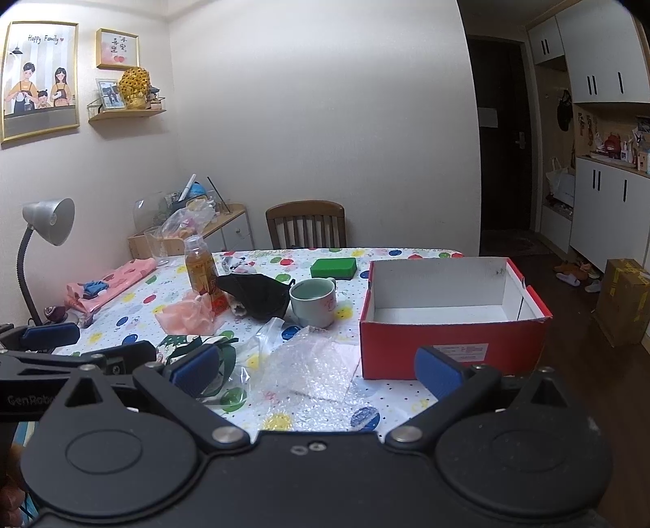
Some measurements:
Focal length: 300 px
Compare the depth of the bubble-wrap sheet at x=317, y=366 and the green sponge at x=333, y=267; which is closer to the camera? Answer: The bubble-wrap sheet
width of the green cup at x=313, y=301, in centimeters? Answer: Around 8.1 cm
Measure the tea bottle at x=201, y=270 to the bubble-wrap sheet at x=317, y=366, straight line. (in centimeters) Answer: Around 32.0 cm
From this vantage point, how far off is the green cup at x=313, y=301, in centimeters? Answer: Around 51.5 cm
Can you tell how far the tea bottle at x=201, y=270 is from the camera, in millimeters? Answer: Around 602 mm
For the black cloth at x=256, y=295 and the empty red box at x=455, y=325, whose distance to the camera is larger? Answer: The black cloth
